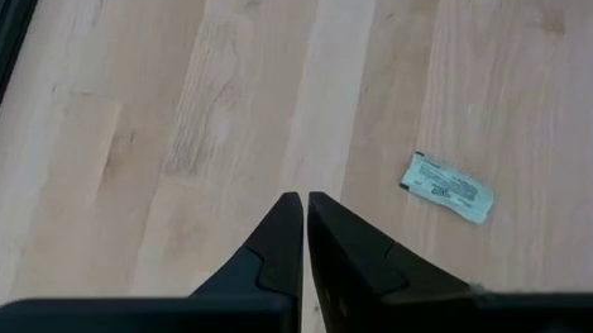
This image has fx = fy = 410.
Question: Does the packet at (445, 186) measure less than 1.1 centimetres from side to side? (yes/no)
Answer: No.

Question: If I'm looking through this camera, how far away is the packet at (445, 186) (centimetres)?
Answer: 28.7 centimetres or so.

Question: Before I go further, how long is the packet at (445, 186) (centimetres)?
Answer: It's 6.2 centimetres long.

